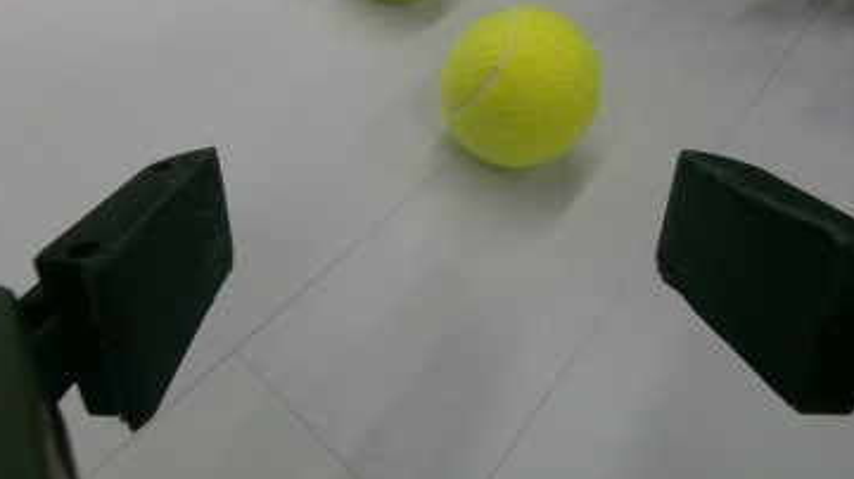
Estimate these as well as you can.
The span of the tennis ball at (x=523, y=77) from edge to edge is 2.4 inches.
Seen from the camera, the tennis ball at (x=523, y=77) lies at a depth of 7.5 inches.
